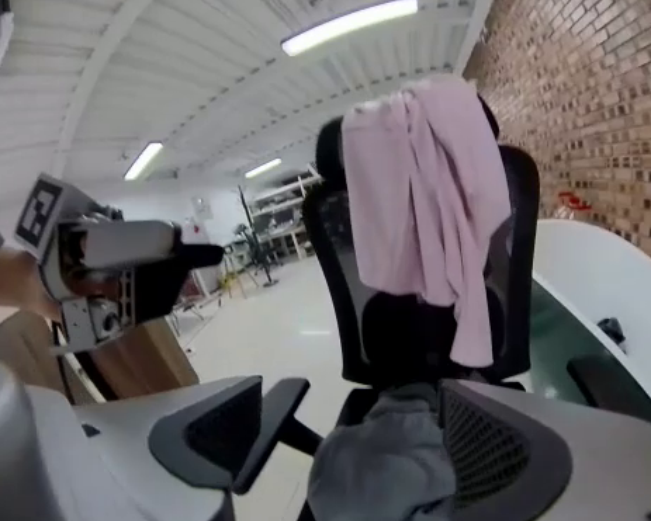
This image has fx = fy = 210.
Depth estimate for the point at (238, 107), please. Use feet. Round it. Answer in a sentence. I'd estimate 10 ft.
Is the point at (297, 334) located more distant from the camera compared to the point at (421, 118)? Yep.
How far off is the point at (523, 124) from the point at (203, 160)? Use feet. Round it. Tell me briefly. Roughly 19 ft.
